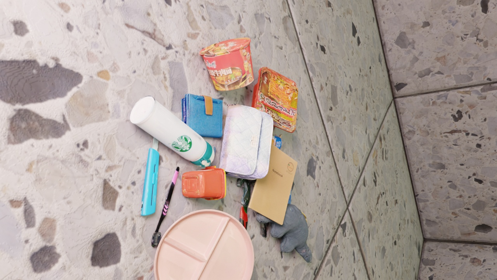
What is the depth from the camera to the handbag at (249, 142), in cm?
96.7
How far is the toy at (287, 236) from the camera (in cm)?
115.6
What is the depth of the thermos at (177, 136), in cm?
79.4
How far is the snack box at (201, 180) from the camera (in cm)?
84.8
